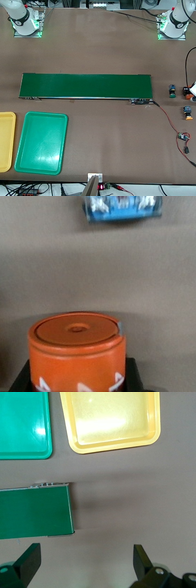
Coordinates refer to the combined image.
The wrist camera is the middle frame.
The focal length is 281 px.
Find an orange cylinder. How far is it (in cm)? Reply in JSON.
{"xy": [76, 374], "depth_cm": 11.4}
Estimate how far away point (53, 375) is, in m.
0.116
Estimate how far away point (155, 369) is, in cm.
15.9
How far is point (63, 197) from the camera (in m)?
0.146
